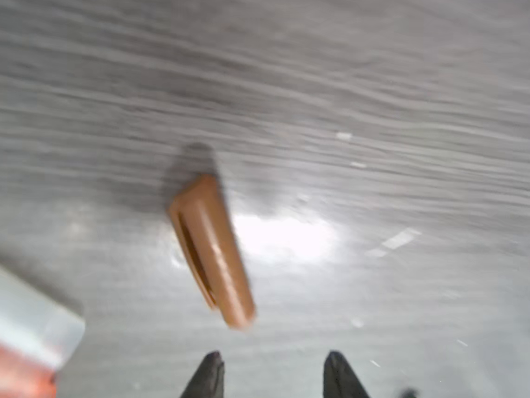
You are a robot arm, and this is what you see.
Operator: Does the brown pen cap located at (212, 250) have a width larger than 3 centimetres?
Robot: no
Operator: Distance of the brown pen cap located at (212, 250) from the lens in cm? A rough figure will do.
Robot: 10 centimetres
